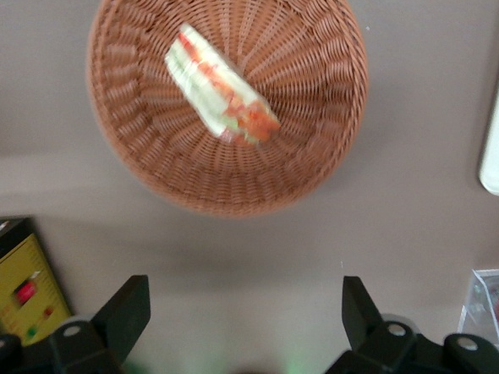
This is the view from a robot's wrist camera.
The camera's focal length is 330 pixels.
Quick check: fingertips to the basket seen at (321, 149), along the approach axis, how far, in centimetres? 23.3 cm
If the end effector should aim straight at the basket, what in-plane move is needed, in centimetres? 7.1 cm right, 4.5 cm up
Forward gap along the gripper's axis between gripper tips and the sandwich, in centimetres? 14.8 cm
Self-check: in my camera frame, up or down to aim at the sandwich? up
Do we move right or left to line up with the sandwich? left
